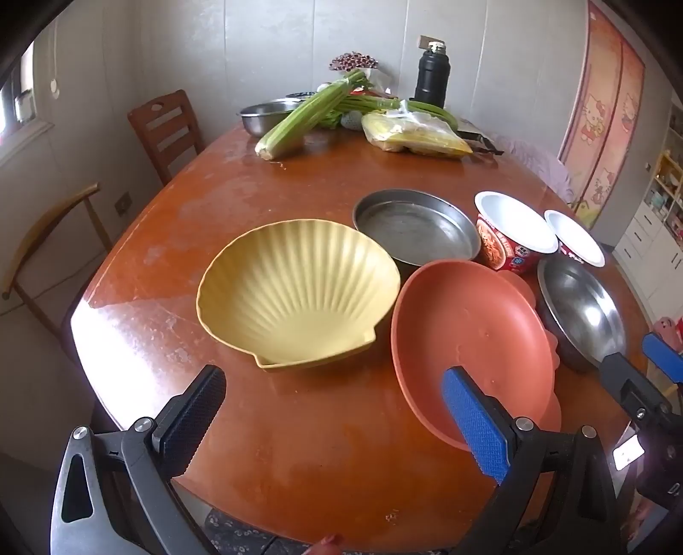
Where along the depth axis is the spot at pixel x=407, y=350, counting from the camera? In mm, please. Depth: 171 millimeters.
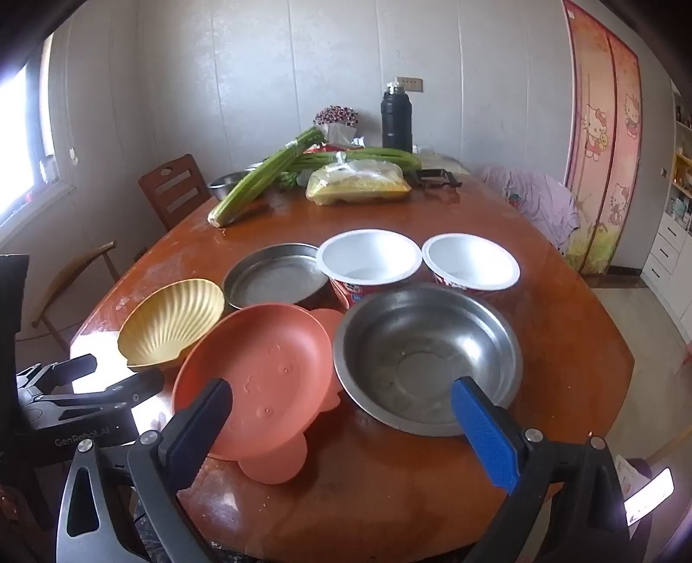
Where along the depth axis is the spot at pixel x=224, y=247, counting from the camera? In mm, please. Depth: 435 millimeters.
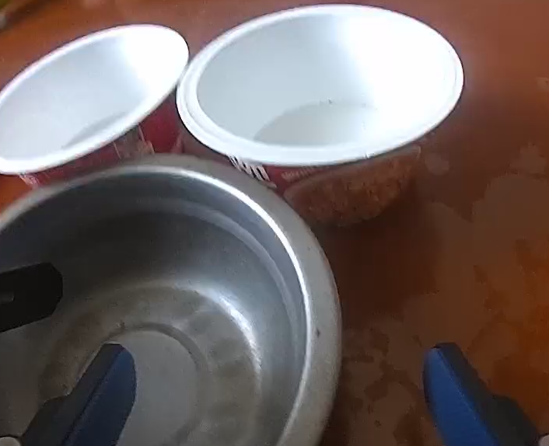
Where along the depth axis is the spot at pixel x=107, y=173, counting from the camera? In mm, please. Depth: 170 millimeters.
